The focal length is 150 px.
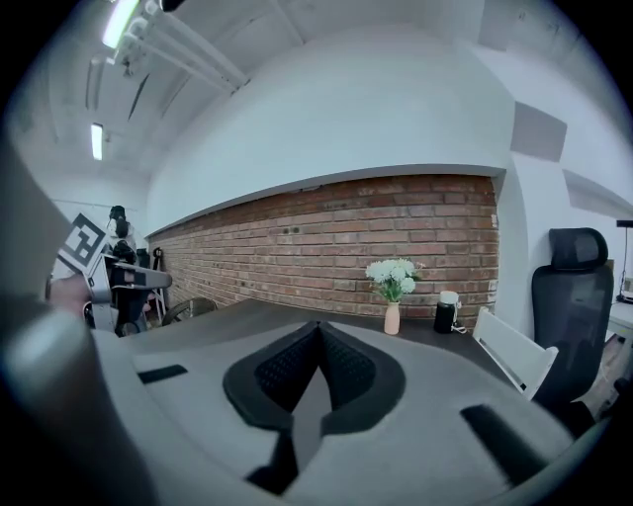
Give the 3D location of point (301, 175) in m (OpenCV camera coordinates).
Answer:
(-0.083, -0.350, 0.673)

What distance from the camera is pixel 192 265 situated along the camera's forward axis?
52.54 inches

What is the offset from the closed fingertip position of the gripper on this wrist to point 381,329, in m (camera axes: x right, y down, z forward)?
(0.258, 0.273, 0.423)

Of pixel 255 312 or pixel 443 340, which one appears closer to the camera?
pixel 443 340

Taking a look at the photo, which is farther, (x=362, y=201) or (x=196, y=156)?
(x=196, y=156)

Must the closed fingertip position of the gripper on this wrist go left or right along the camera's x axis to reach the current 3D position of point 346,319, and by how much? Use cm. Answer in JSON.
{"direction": "right", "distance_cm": 13.7}

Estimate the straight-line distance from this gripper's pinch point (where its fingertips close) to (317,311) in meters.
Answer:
0.696

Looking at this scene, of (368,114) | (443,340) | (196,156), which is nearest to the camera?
(443,340)

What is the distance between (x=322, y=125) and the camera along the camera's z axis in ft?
2.065

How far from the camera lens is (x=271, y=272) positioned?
35.22 inches

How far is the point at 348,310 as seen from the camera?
2.325 feet

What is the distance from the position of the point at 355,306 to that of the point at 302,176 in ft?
2.247

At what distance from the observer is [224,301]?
1.091m

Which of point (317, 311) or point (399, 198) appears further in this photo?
point (317, 311)

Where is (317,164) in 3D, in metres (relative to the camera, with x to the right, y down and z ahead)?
(-0.002, -0.389, 0.640)

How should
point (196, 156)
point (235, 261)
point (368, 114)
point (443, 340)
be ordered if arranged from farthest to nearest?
point (196, 156)
point (235, 261)
point (368, 114)
point (443, 340)

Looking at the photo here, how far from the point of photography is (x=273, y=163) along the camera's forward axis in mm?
739

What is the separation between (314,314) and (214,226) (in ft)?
3.714

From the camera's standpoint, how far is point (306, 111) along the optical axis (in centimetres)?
66.7

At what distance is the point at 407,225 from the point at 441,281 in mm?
296

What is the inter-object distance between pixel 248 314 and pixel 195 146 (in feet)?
6.188

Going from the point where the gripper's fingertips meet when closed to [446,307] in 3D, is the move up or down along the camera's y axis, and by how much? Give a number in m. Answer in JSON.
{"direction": "down", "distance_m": 0.163}

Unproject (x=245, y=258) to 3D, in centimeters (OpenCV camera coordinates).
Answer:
(-50.9, 7.1, 98.6)

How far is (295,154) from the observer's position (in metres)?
0.687

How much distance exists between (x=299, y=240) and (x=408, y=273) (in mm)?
572

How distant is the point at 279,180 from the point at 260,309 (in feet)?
2.297

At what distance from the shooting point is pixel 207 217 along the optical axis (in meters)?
1.212
